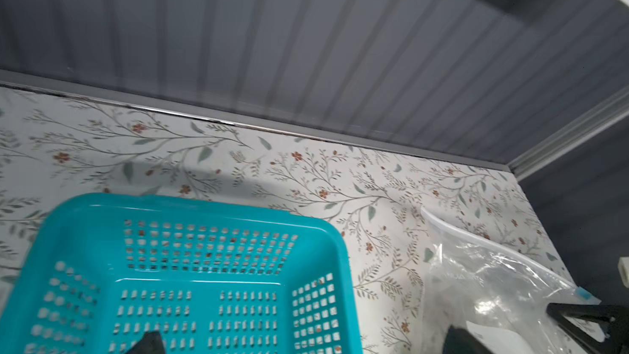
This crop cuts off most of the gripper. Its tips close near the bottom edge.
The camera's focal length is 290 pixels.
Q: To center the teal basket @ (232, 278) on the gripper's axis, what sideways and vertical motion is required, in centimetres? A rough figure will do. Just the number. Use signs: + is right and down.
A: [-8, 16]
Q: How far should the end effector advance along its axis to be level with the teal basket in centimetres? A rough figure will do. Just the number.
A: 20
